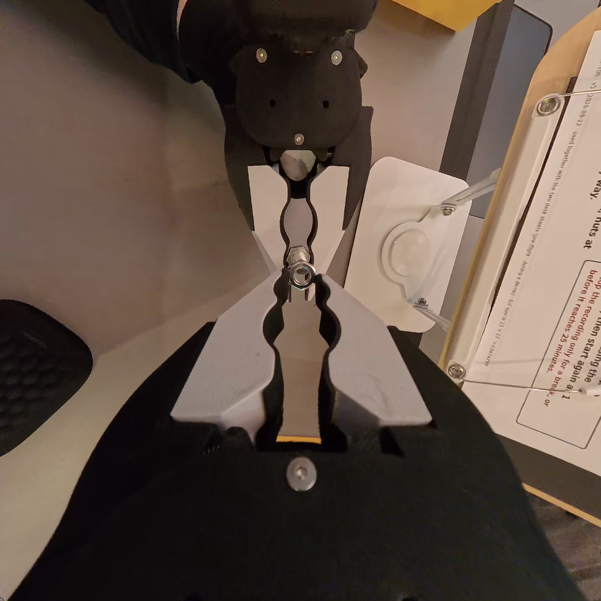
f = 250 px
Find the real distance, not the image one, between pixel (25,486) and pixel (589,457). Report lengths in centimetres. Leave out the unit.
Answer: 56.8
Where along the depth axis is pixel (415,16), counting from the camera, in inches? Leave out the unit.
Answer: 11.7
